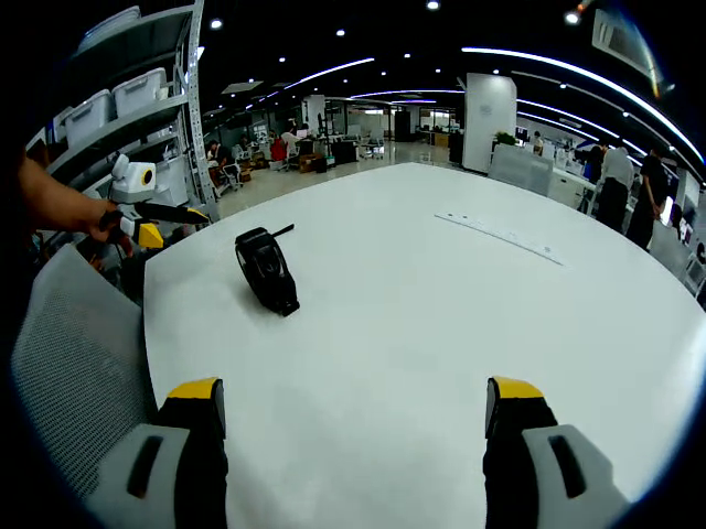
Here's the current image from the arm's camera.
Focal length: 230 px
1. How far is point (492, 425) away from point (509, 180) in cm? Round it. Leave out the unit.
161
2. Ranking point (456, 155) and point (509, 180) by distance from the camera, which comes out farther?
point (456, 155)
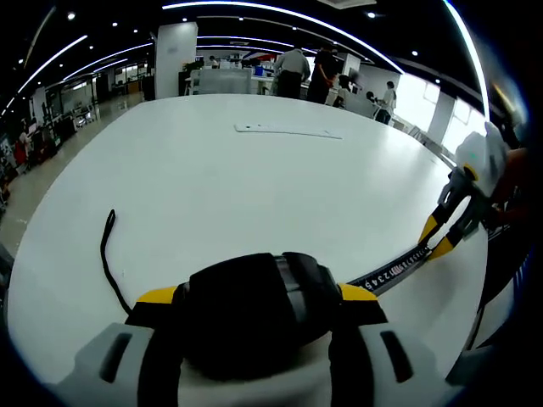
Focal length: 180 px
3. How far is point (205, 131) away from point (191, 129) in cm? Round it. Leave out the unit.
4
4. Ranking point (205, 131) and point (253, 59) by distance from the camera, which comes out farther?
point (253, 59)
